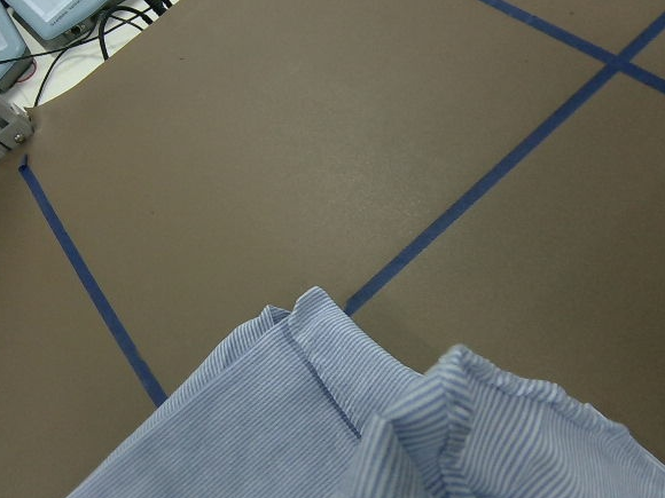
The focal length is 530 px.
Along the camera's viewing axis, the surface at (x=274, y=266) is 382mm out.
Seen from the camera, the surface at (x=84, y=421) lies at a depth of 370mm.
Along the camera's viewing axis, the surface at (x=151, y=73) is 526mm out.
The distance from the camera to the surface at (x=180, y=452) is 329mm.
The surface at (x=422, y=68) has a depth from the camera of 426mm.
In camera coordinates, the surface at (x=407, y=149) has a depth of 394mm.
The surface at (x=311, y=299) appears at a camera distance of 353mm.
